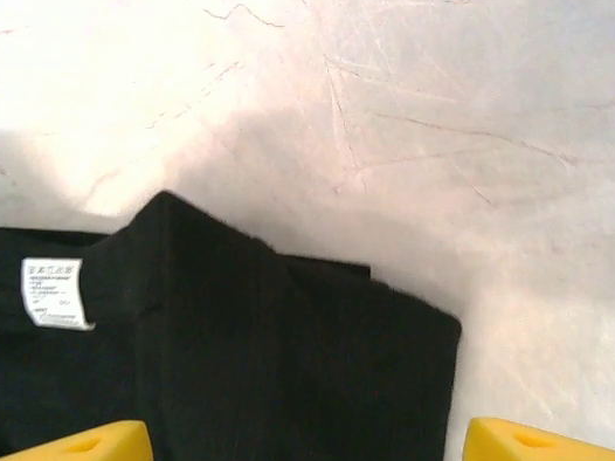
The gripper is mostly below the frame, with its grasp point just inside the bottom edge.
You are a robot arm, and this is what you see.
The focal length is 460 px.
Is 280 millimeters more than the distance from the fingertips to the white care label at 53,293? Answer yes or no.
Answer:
Yes
